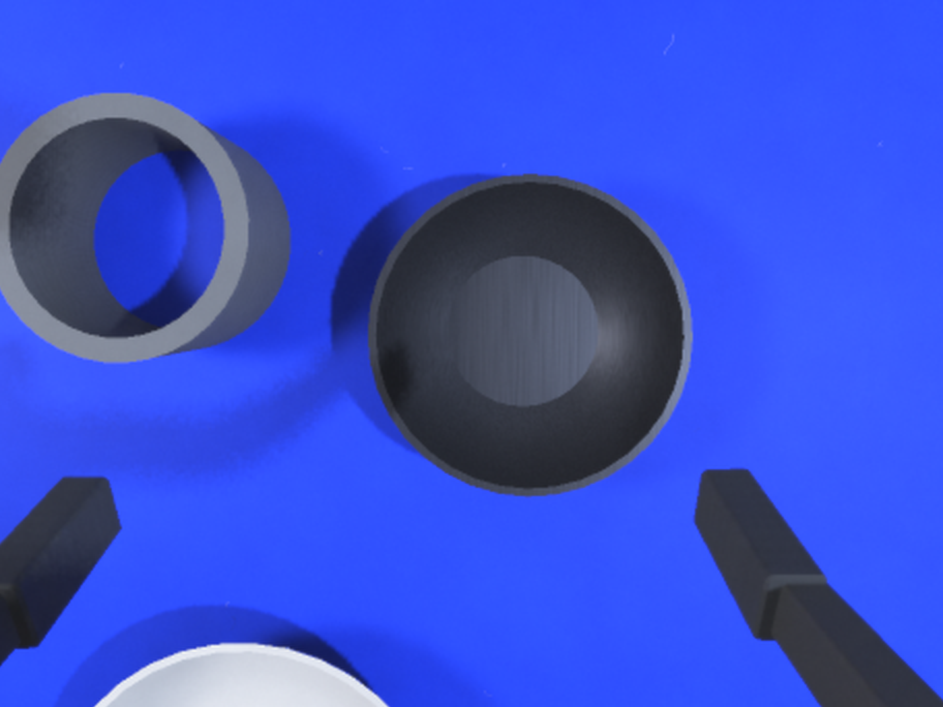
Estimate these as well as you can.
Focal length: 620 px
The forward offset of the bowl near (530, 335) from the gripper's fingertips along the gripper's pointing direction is 13.6 centimeters.
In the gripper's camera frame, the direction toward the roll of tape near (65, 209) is up.
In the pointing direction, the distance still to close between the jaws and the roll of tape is 14.5 centimeters.
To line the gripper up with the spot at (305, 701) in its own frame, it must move 17.3 centimeters down.
